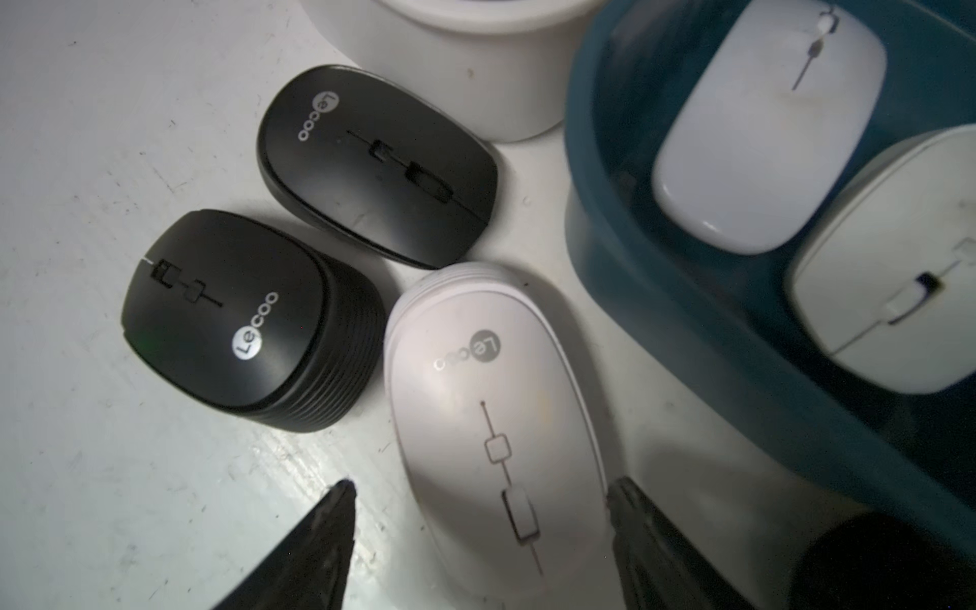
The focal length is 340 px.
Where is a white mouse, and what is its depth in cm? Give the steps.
Position in the image: (499, 452)
Opposite edges: (403, 460), (583, 400)
Apparent size = sqrt((583 - 403)**2 + (460 - 400)**2) = 190 px
Real size ~ 5.5 cm
Depth = focal length * real size / apparent size = 340 * 5.5 / 190 = 9.8 cm
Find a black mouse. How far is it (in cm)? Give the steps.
Position in the image: (371, 166)
Opposite edges: (266, 113), (489, 218)
Apparent size = sqrt((489 - 266)**2 + (218 - 113)**2) = 246 px
Real size ~ 8.8 cm
Depth = focal length * real size / apparent size = 340 * 8.8 / 246 = 12.2 cm
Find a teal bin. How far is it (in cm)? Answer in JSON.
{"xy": [865, 443], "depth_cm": 6.0}
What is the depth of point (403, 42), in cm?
10.8
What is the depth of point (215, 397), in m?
0.107
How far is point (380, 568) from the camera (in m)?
0.117
